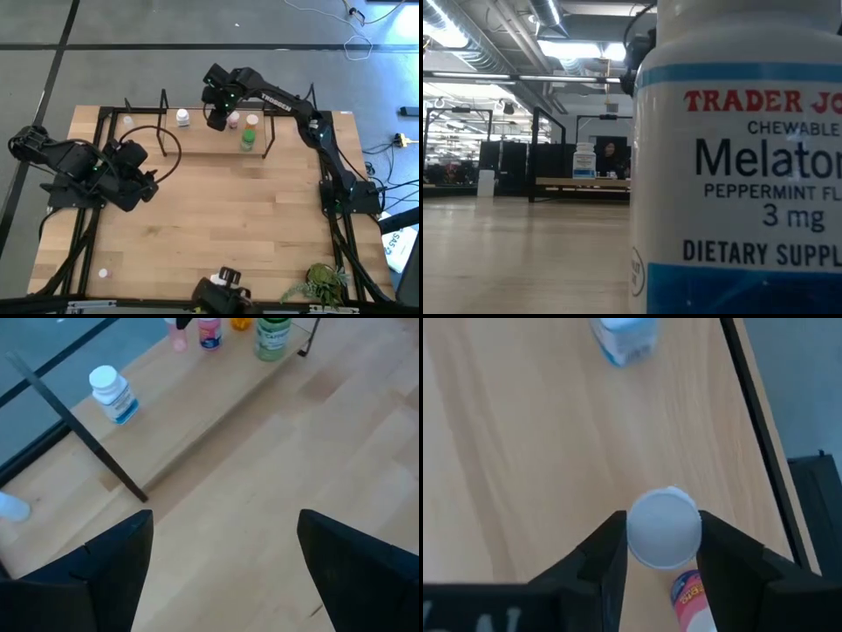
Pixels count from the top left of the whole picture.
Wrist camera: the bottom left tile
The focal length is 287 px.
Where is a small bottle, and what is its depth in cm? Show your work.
Position in the image: (4, 506)
Edge pixels: (2, 518), (11, 495)
Apparent span = √((11 - 2)² + (518 - 495)²) = 25 px
Real span ≈ 3.6 cm
Depth = focal length · real span / apparent span = 287 · 3.6 / 25 = 41.3 cm
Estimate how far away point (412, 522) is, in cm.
40.3
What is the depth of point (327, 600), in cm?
8.6
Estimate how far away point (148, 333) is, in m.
1.77
